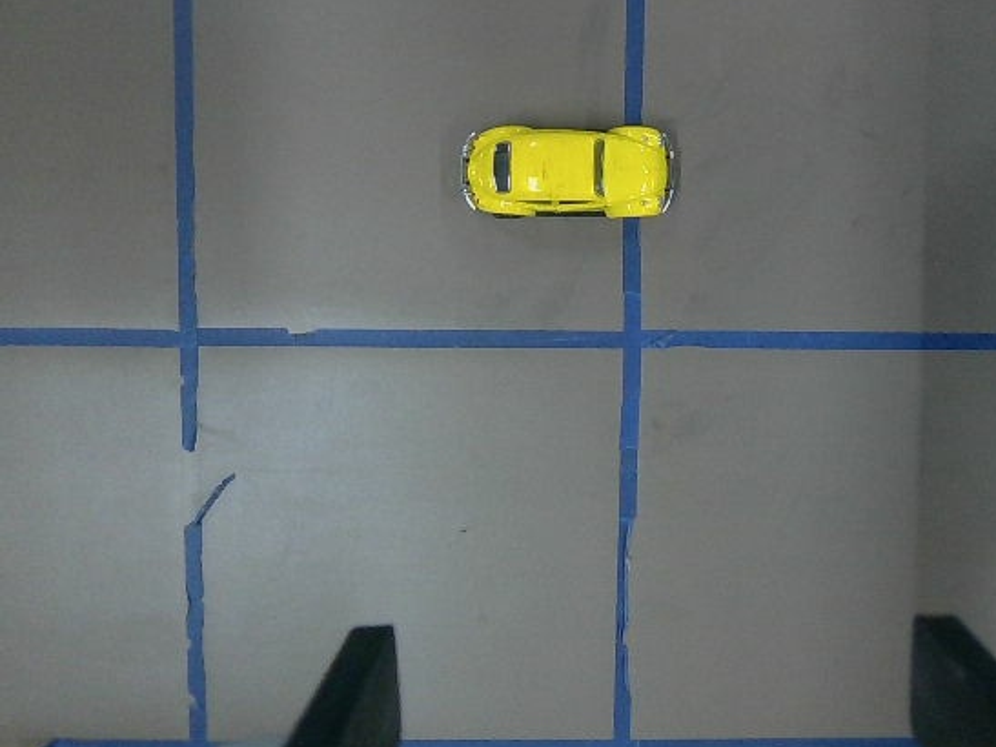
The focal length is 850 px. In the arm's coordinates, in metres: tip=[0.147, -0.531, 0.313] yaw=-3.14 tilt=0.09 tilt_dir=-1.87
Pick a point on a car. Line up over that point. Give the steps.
Car: pixel (519, 170)
Spot straight below the gripper: (594, 424)
Offset right in the picture ≈ -0.037 m
Offset up in the picture ≈ 0.136 m
Picture right, in the arm's axes = (cos(yaw), sin(yaw)) = (cos(-3.14), sin(-3.14)) = (-1.000, -0.002)
Picture up, in the arm's axes = (-sin(yaw), cos(yaw)) = (0.002, -1.000)
Move = offset right × picture right + offset up × picture up = -0.037 × (-1.000, -0.002) + 0.136 × (0.002, -1.000) = (0.037, -0.136) m
Goal = tip + move = (0.147, -0.531) + (0.037, -0.136) = (0.184, -0.667) m
Distance to move = √(0.037² + (-0.136)²) = 0.141 m
Lined up before moving (within 0.02 m)? 0.141 ≥ 0.02, so no
